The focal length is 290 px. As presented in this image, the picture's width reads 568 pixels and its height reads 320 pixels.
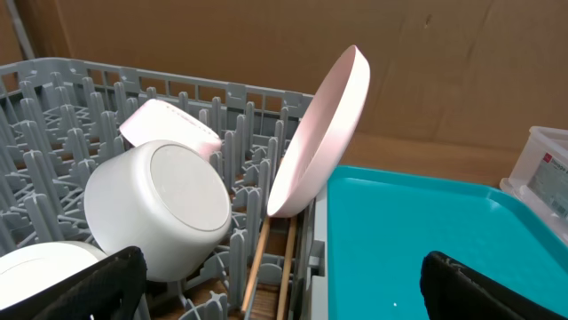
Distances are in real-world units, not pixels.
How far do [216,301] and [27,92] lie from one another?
1.640 feet

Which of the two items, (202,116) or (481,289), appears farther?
(202,116)

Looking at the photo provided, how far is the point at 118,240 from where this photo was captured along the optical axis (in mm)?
187

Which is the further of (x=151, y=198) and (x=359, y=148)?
(x=359, y=148)

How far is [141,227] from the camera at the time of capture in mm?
186

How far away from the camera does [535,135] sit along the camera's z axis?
423mm

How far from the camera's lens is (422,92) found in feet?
1.87

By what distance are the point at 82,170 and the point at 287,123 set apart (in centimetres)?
29.8

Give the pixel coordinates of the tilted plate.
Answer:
[324,133]

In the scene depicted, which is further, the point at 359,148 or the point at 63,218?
the point at 359,148

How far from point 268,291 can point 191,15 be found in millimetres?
485

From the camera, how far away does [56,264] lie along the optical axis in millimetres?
145

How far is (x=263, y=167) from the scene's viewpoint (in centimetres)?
28.7

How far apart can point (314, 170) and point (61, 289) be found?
0.16 m

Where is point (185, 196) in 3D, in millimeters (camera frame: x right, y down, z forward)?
(-74, 27, 214)

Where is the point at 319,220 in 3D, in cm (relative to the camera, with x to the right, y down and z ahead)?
(2.6, 4.3, 21.1)

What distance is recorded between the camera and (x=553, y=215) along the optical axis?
0.39 m

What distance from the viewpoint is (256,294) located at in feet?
0.86
